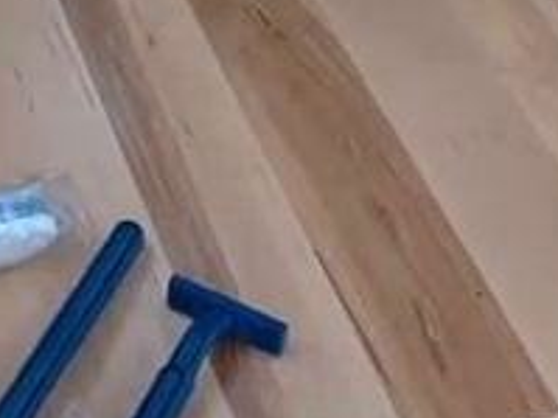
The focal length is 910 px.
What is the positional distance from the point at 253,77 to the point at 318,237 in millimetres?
72

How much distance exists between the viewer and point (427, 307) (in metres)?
0.278

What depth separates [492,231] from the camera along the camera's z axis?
0.290 m

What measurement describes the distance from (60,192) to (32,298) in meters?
0.041

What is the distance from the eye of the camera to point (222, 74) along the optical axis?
1.108 ft

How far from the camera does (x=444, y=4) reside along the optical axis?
0.346 metres

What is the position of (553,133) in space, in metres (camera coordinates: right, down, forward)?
(0.095, -0.026, 0.309)

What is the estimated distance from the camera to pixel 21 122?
335mm

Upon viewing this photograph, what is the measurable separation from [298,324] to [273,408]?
0.093 ft

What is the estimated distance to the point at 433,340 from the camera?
27.1 centimetres

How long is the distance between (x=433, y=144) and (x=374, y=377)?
0.289 feet

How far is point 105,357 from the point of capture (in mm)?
280

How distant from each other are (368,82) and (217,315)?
0.354ft

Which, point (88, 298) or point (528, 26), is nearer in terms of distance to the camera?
point (88, 298)

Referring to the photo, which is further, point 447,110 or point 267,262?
point 447,110

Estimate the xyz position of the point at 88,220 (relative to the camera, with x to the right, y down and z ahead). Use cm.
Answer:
(-6.3, 0.4, 30.9)

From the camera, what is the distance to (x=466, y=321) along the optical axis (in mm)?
274

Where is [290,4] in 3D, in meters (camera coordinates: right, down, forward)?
(0.005, -0.077, 0.353)

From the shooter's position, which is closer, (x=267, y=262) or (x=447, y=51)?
(x=267, y=262)

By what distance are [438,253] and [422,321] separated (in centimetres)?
2.5

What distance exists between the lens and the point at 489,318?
27.3 centimetres
